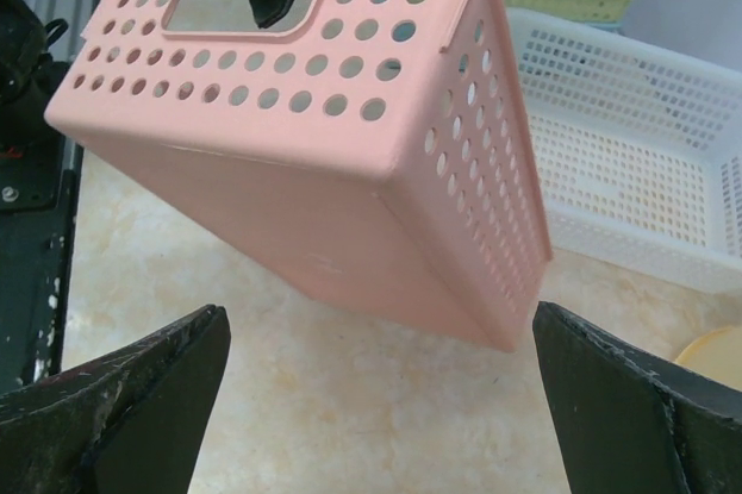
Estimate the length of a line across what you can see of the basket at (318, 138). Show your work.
True size ~ 22.8 cm
Opposite edges: (85, 42), (533, 164)
Size in pixels = sqrt((533 - 85)**2 + (164 - 42)**2) = 464 px
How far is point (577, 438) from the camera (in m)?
0.116
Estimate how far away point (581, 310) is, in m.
0.506
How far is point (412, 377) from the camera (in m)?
0.450
